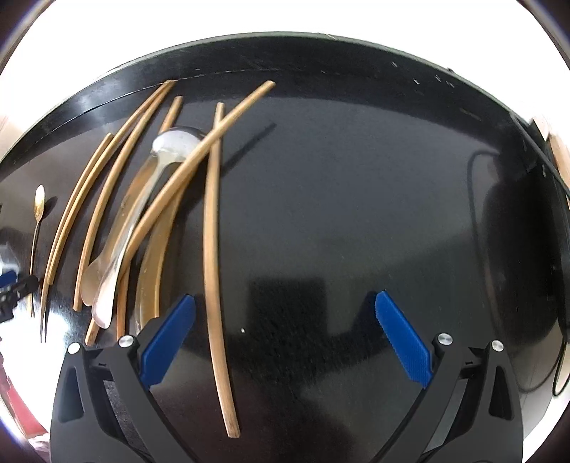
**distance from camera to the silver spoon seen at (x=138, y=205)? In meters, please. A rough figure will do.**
0.13

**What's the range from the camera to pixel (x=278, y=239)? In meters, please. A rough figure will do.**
0.13

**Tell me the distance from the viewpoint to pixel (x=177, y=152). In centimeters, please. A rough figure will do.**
14

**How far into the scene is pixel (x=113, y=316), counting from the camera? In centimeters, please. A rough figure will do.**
11

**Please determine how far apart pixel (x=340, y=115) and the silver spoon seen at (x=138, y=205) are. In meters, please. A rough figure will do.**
0.18

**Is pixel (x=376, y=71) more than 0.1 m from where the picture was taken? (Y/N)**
Y.

